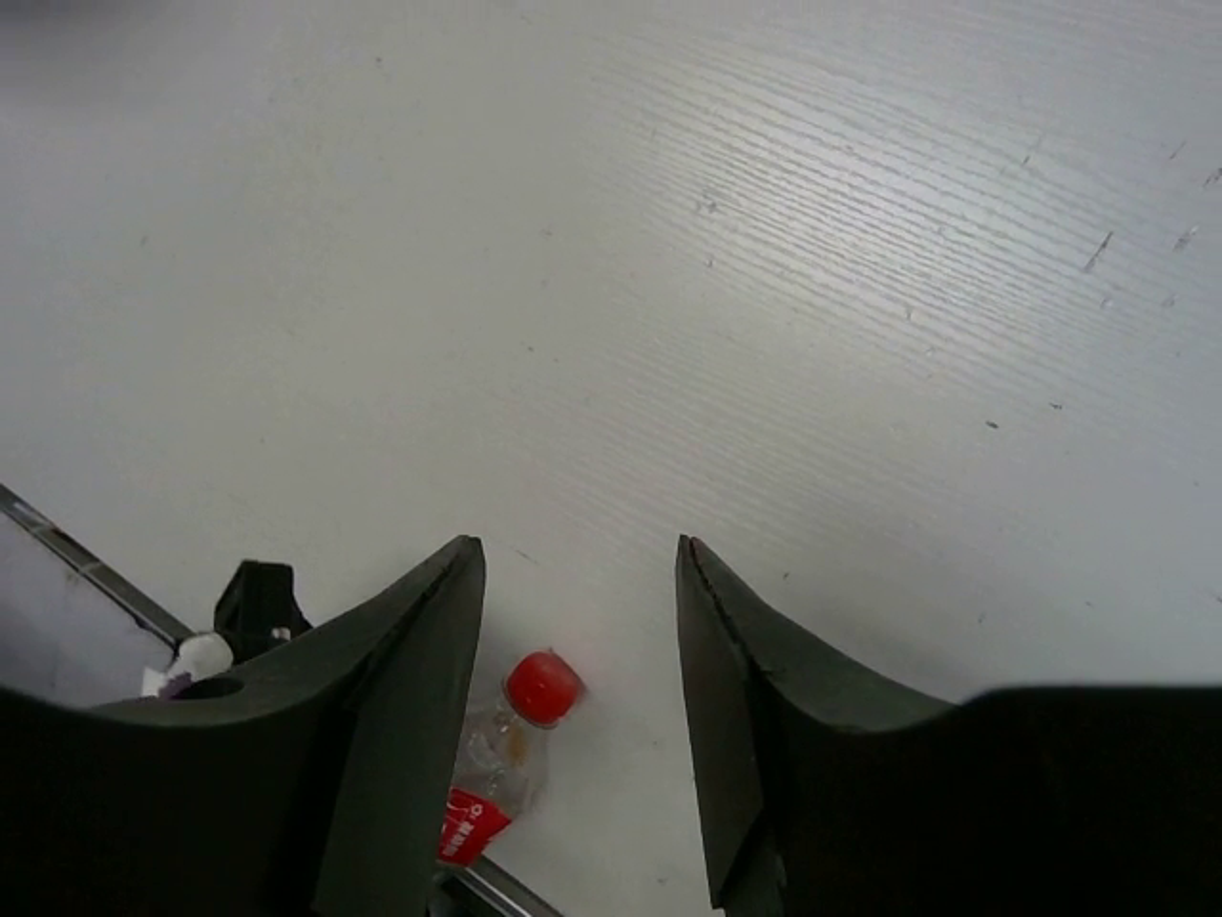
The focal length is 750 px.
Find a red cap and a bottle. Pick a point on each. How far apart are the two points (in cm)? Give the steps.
Red cap: pixel (545, 688), depth ≈ 33.1 cm
Bottle: pixel (503, 746), depth ≈ 34.3 cm
Offset across the image ≈ 3.6 cm
Depth offset = 34.3 − 33.1 = 1.2 cm
Straight-line distance = √(offset across the image² + depth offset²) = √(3.6² + 1.2²) = 3.8 cm
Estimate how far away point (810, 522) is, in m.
0.306
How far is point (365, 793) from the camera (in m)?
0.079
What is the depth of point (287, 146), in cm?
39.0
